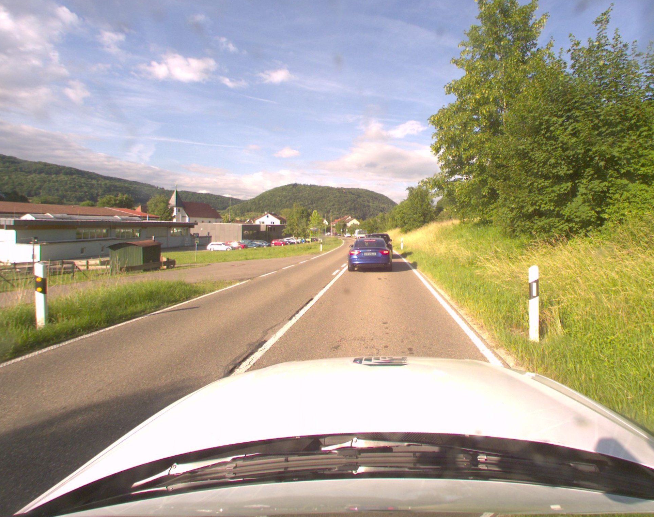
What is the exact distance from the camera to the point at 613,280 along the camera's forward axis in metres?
5.24

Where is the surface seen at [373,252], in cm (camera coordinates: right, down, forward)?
(188, -24, 1278)

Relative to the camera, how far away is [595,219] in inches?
410

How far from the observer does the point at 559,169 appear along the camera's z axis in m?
9.97

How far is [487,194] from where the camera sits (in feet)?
62.7

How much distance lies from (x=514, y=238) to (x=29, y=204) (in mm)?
84134

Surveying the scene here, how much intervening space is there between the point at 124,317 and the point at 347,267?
9.67 meters

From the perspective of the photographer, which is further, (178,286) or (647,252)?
(178,286)

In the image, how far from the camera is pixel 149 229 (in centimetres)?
6251

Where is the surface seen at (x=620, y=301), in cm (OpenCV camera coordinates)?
(441, 65, 441)

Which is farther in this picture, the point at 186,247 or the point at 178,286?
the point at 186,247

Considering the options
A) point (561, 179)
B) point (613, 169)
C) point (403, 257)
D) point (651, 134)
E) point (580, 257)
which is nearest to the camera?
point (580, 257)

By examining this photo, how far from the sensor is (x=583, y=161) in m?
9.20

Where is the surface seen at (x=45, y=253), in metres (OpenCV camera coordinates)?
(-31.84, -0.87, 43.67)

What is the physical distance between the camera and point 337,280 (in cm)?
1090

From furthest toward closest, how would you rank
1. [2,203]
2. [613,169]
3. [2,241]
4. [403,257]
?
[2,203]
[2,241]
[403,257]
[613,169]

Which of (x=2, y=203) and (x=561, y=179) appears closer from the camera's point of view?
(x=561, y=179)

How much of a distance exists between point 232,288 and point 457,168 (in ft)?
54.0

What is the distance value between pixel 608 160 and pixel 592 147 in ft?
4.94

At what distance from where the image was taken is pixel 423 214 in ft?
160

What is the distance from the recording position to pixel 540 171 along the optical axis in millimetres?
11252

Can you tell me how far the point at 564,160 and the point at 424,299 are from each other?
7.59 metres

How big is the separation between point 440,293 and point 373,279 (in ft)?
10.3
